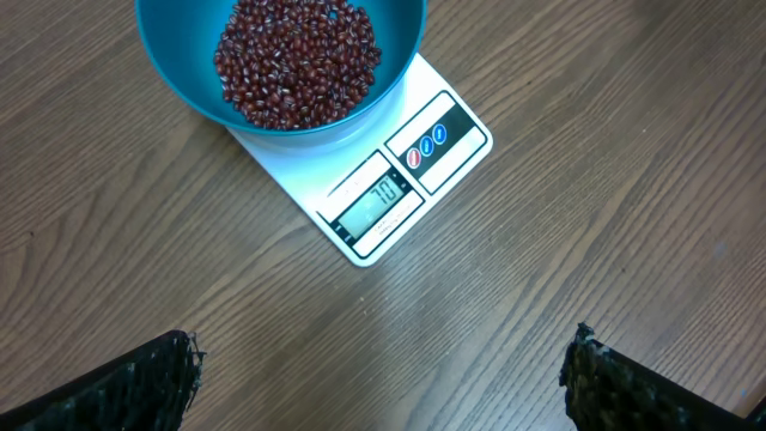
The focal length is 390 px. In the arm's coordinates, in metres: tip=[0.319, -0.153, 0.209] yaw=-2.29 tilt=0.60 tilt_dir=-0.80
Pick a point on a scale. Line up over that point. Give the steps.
Scale: at (395, 168)
Spot straight below the gripper: (367, 296)
Gap right in the image ≈ 0.019 m
Gap up in the image ≈ 0.099 m
Image right, in the arm's axes = (cos(yaw), sin(yaw)) = (cos(-2.29), sin(-2.29)) = (-0.659, -0.752)
Image up, in the arm's axes = (-sin(yaw), cos(yaw)) = (0.752, -0.659)
Move = gap right · image right + gap up · image up = 0.019 · (-0.659, -0.752) + 0.099 · (0.752, -0.659) = (0.062, -0.080) m
Goal = tip + move = (0.319, -0.153) + (0.062, -0.080) = (0.381, -0.233) m
Length of the move = √(0.062² + (-0.080)²) = 0.101 m
Lined up before moving (within 0.02 m)? 0.101 ≥ 0.02, so no
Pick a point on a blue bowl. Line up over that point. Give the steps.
Blue bowl: at (174, 48)
Spot straight below the gripper: (367, 296)
Gap right in the image ≈ -0.124 m
Gap up in the image ≈ 0.153 m
Image right, in the arm's axes = (cos(yaw), sin(yaw)) = (cos(-2.29), sin(-2.29)) = (-0.659, -0.752)
Image up, in the arm's axes = (-sin(yaw), cos(yaw)) = (0.752, -0.659)
Move = gap right · image right + gap up · image up = -0.124 · (-0.659, -0.752) + 0.153 · (0.752, -0.659) = (0.197, -0.008) m
Goal = tip + move = (0.319, -0.153) + (0.197, -0.008) = (0.516, -0.161) m
Length of the move = √(0.197² + (-0.008)²) = 0.197 m
Lined up before moving (within 0.02 m)? 0.197 ≥ 0.02, so no
